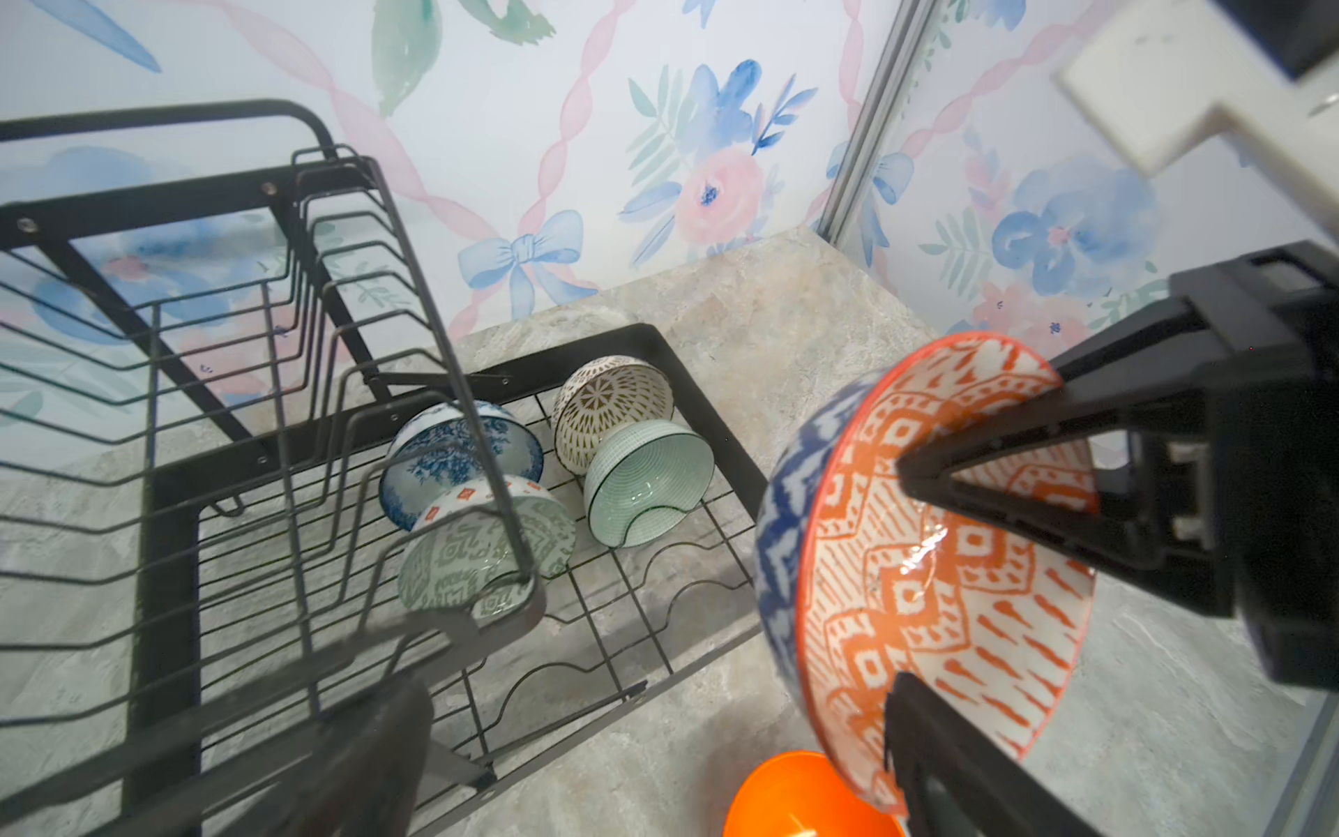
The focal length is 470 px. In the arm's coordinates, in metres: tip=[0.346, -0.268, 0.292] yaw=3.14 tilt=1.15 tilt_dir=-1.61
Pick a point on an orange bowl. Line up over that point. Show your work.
Orange bowl: at (792, 800)
Going straight down, the gripper lands at: (616, 797)
Gap right in the picture ≈ 0.107 m
Gap up in the picture ≈ -0.004 m
Picture right, in the arm's axes = (cos(yaw), sin(yaw)) = (cos(3.14), sin(3.14)) = (-1.000, 0.002)
Picture up, in the arm's axes = (-sin(yaw), cos(yaw)) = (-0.002, -1.000)
Move = gap right × picture right + gap up × picture up = 0.107 × (-1.000, 0.002) + (-0.004) × (-0.002, -1.000) = (-0.107, 0.004) m
Goal = tip + move = (0.346, -0.268) + (-0.107, 0.004) = (0.239, -0.264) m
Distance to move = √((-0.107)² + 0.004²) = 0.107 m
Lined up already (within 0.02 m)? 0.107 ≥ 0.02, so no
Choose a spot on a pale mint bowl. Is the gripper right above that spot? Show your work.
Pale mint bowl: at (653, 466)
Going straight down, the gripper lands at: (616, 797)
Gap right in the picture ≈ 0.019 m
Gap up in the picture ≈ 0.207 m
Picture right, in the arm's axes = (cos(yaw), sin(yaw)) = (cos(3.14), sin(3.14)) = (-1.000, 0.002)
Picture up, in the arm's axes = (-sin(yaw), cos(yaw)) = (-0.002, -1.000)
Move = gap right × picture right + gap up × picture up = 0.019 × (-1.000, 0.002) + 0.207 × (-0.002, -1.000) = (-0.019, -0.207) m
Goal = tip + move = (0.346, -0.268) + (-0.019, -0.207) = (0.327, -0.475) m
Distance to move = √((-0.019)² + (-0.207)²) = 0.208 m
Lined up (within 0.02 m)? 0.208 ≥ 0.02, so no
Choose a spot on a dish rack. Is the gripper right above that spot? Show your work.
Dish rack: at (379, 702)
Going straight down, the gripper lands at: (616, 797)
Gap right in the picture ≈ -0.049 m
Gap up in the picture ≈ -0.002 m
Picture right, in the arm's axes = (cos(yaw), sin(yaw)) = (cos(3.14), sin(3.14)) = (-1.000, 0.002)
Picture up, in the arm's axes = (-sin(yaw), cos(yaw)) = (-0.002, -1.000)
Move = gap right × picture right + gap up × picture up = -0.049 × (-1.000, 0.002) + (-0.002) × (-0.002, -1.000) = (0.049, 0.002) m
Goal = tip + move = (0.346, -0.268) + (0.049, 0.002) = (0.395, -0.266) m
Distance to move = √(0.049² + 0.002²) = 0.049 m
Lined up (within 0.02 m)? 0.049 ≥ 0.02, so no
